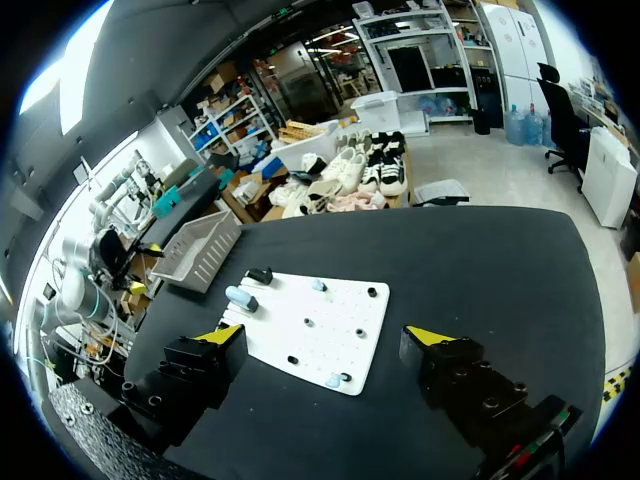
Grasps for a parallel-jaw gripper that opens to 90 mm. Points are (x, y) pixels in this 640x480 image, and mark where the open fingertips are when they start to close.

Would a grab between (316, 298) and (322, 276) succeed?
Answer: Yes

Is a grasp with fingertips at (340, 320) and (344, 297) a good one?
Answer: No

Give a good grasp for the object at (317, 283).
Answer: [[319, 297], [322, 277]]

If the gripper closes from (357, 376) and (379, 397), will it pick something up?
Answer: No

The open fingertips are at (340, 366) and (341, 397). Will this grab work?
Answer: Yes

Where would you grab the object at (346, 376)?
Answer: [[330, 373], [354, 389]]

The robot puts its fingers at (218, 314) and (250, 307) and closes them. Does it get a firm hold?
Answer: No

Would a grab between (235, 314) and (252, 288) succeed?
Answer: Yes

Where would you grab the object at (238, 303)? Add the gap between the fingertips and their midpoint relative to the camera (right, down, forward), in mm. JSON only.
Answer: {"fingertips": [[239, 313], [251, 291]], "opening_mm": 46, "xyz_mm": [-138, 89, 342]}

